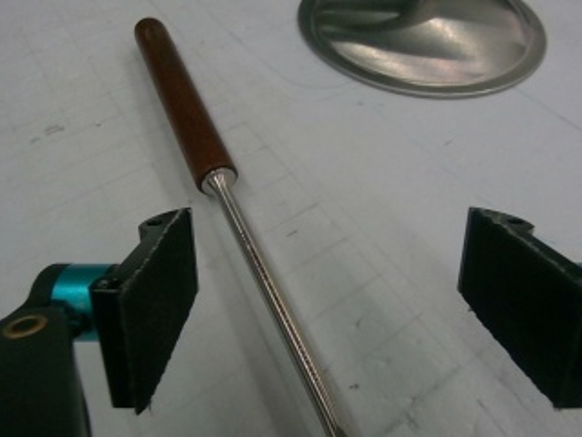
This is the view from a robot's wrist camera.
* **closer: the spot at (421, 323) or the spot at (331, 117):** the spot at (421, 323)
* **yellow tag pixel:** not in frame
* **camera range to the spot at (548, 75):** 21.8 cm
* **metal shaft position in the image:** (266, 274)
